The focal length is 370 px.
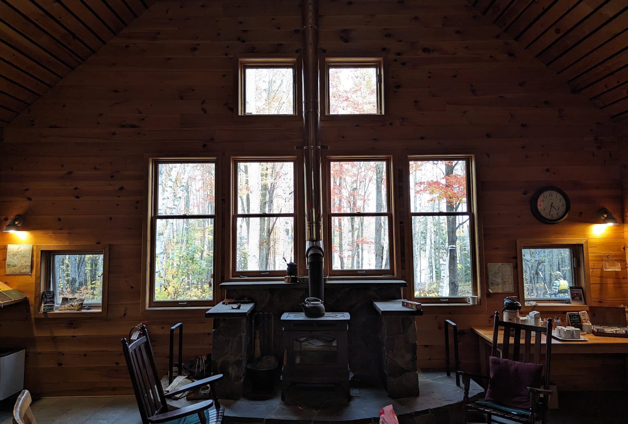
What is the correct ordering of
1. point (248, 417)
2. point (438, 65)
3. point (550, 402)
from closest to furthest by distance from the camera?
point (248, 417), point (550, 402), point (438, 65)

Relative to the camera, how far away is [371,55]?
4.43 meters

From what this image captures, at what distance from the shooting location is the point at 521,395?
2.79 meters

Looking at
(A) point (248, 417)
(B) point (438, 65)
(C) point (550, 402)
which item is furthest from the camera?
(B) point (438, 65)

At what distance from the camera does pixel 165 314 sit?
4148mm

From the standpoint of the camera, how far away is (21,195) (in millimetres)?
4258

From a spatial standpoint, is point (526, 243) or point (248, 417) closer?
point (248, 417)

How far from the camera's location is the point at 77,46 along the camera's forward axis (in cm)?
415

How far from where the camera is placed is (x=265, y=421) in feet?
9.93

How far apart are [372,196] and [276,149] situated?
49.4 inches

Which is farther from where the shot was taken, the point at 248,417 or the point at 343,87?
the point at 343,87

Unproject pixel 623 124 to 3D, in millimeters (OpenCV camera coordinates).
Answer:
(3511, -991, 4230)

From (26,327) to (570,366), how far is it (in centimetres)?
598

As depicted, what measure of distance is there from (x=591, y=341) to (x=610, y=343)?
15 cm

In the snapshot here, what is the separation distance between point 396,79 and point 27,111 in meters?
4.30

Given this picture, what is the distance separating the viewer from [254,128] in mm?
4363

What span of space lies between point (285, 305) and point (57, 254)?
271cm

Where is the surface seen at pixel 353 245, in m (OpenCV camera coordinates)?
(0.46, 0.38, 4.32)

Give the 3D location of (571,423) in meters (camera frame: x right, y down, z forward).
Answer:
(2.37, 1.95, 3.44)

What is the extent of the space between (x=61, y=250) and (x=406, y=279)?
3935 millimetres

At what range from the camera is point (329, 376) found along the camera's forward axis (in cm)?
334

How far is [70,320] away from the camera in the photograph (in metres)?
4.14

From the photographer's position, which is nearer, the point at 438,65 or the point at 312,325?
the point at 312,325
